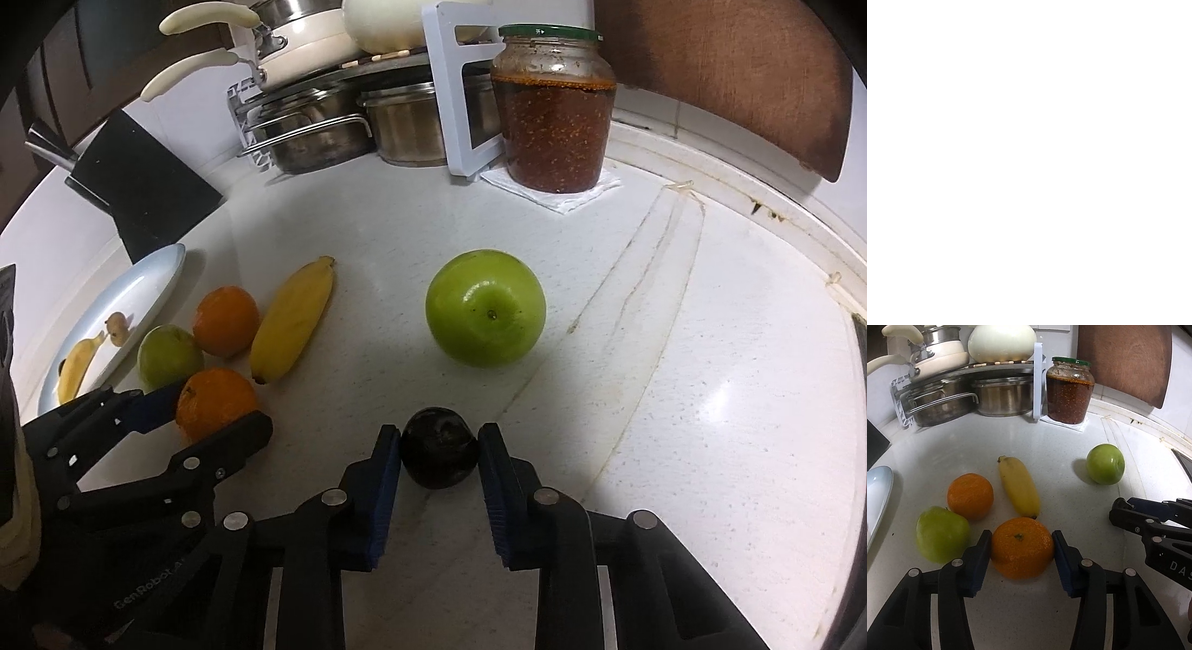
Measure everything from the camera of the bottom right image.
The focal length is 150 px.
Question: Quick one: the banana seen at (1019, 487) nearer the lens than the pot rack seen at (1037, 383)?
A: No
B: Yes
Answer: B

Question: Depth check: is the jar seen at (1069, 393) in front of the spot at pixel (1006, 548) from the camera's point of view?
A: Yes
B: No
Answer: B

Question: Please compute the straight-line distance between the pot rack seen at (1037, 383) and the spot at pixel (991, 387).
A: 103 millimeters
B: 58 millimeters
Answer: A

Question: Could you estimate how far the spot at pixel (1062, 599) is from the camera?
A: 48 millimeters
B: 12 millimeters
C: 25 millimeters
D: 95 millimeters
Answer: D

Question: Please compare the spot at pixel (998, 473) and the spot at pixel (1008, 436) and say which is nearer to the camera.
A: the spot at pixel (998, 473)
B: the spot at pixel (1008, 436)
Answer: A

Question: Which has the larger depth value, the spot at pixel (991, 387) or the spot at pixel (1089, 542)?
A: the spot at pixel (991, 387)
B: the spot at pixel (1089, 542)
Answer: A

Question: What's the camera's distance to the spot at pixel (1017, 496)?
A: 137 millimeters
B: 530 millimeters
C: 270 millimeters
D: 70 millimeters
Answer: A

